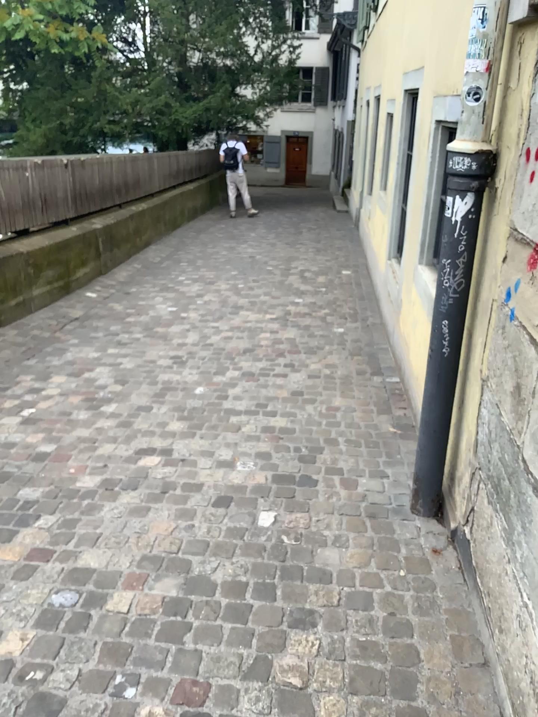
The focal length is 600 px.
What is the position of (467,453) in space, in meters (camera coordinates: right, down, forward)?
(0.71, 0.37, 2.15)

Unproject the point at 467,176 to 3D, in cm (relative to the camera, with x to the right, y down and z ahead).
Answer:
(62, -54, 188)

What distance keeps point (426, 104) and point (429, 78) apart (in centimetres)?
14

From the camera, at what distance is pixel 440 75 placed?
3.45 metres

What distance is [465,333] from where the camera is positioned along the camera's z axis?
202 cm

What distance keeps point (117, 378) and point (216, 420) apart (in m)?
0.91

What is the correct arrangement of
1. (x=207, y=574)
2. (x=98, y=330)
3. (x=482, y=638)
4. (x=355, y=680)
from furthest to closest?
(x=98, y=330) > (x=207, y=574) > (x=482, y=638) > (x=355, y=680)

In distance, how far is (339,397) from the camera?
3.48 m

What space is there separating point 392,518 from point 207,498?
0.75 metres

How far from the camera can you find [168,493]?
2523 millimetres

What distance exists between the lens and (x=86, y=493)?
8.27ft

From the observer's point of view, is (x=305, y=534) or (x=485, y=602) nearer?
(x=485, y=602)

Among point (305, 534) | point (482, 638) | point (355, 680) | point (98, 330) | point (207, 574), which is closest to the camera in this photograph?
point (355, 680)

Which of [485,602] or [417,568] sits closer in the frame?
[485,602]

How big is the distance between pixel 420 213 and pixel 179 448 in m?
2.11

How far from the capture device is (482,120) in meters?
1.82

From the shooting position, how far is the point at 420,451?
2494 mm

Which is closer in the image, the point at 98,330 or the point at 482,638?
the point at 482,638

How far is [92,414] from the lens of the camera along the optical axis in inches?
129

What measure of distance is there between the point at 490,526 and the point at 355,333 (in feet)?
9.97

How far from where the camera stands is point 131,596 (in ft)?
6.35

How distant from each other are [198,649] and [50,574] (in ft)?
2.07

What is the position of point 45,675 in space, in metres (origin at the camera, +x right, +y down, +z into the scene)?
(-0.62, 0.90, 1.66)
